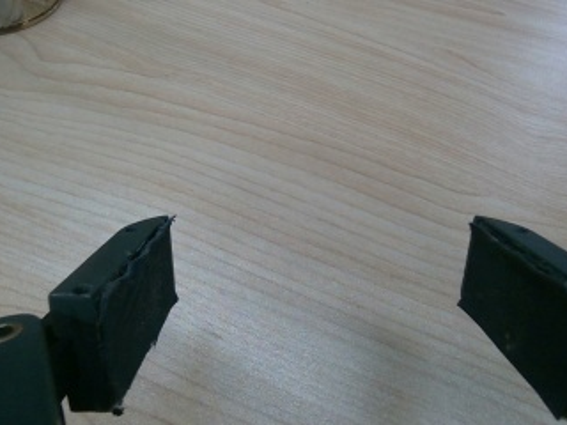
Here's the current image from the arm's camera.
The spot at (369, 169) and the spot at (417, 55): which is further from the camera?
=> The spot at (417, 55).
The spot at (34, 98) and the spot at (197, 206): which is further from the camera?
=> The spot at (34, 98).
The spot at (512, 206) is how far from the camera?
=> Approximately 158 mm.
I'm wondering how far the spot at (34, 98) is from the spot at (417, 55).
=> Approximately 196 mm.
How far apart, point to point, are the spot at (369, 169) and the spot at (197, 206)?
=> Approximately 74 mm.
Estimate depth: the spot at (123, 177).
=> Approximately 157 mm.
Work out how far the spot at (468, 181) is from the camera's viewpoint.
=> Approximately 164 mm.
